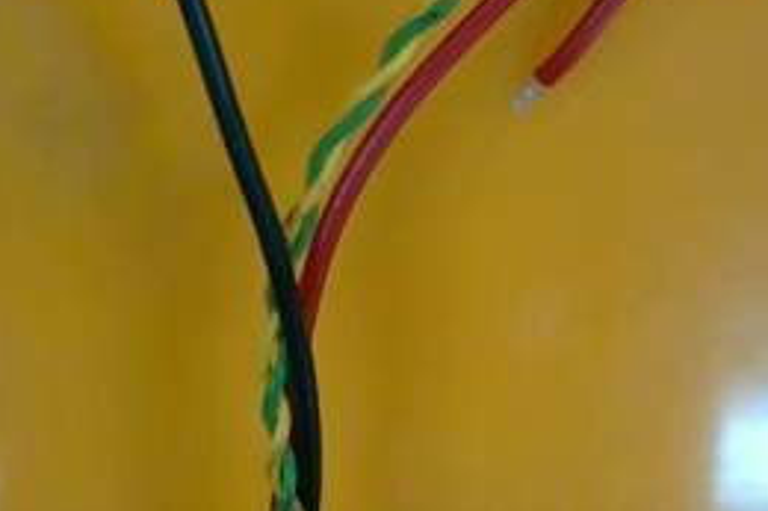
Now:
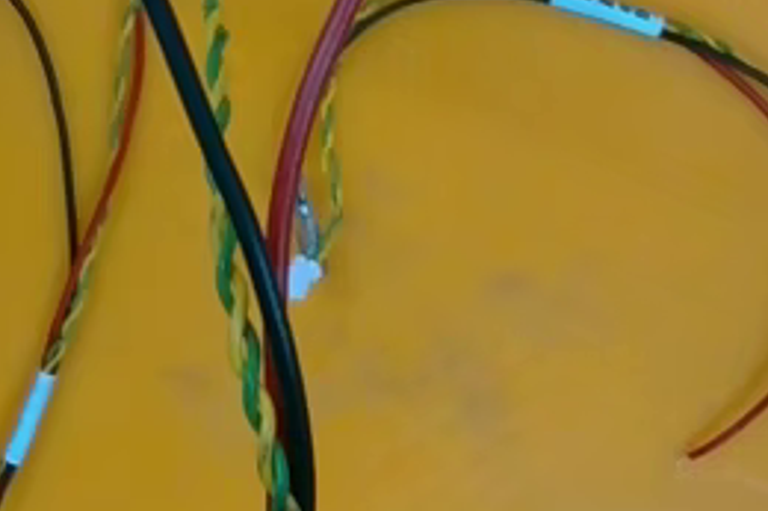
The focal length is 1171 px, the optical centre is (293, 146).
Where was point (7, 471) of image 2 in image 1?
out of view
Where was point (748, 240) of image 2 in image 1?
out of view
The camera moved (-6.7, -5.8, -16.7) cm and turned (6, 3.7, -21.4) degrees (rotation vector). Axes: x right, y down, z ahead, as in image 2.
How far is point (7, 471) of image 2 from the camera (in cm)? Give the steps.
Same point in image 1: out of view, so can't triangulate
Estimated depth ≈ 26.6 cm
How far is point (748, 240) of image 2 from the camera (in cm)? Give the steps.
Same point in image 1: out of view, so can't triangulate
Estimated depth ≈ 25.1 cm
